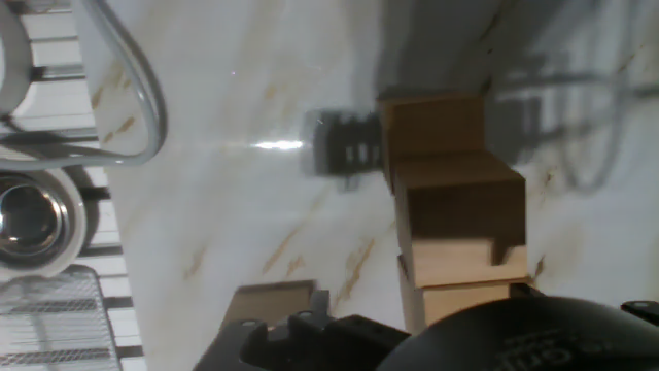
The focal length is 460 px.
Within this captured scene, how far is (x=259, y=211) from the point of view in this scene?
357mm

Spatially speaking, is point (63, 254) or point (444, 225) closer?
point (444, 225)

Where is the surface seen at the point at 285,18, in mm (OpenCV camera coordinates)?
(-35, -117, 323)

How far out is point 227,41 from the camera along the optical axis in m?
0.327

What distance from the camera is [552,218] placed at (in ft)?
1.184

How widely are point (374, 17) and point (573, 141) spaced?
0.173 metres

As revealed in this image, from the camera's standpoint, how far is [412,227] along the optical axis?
24.3 centimetres

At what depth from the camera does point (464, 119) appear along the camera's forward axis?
283mm

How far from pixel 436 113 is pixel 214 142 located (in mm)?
163

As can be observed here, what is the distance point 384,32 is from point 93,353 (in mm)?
344

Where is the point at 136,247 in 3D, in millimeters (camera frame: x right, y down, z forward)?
(-155, 47, 363)

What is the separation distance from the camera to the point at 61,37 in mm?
326

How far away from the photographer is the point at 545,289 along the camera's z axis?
0.374 metres

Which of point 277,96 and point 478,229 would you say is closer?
point 478,229

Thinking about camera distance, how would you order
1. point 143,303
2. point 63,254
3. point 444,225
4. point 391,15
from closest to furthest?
point 444,225 < point 391,15 < point 63,254 < point 143,303

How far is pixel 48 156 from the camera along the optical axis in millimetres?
346

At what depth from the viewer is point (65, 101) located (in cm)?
33.7

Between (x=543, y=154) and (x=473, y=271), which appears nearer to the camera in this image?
(x=473, y=271)

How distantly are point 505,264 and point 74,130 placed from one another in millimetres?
307

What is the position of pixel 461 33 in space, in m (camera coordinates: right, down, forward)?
(0.088, -0.108, 0.328)

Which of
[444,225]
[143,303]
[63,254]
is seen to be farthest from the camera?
[143,303]

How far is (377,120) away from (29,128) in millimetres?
254

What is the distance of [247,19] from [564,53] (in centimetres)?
22.5
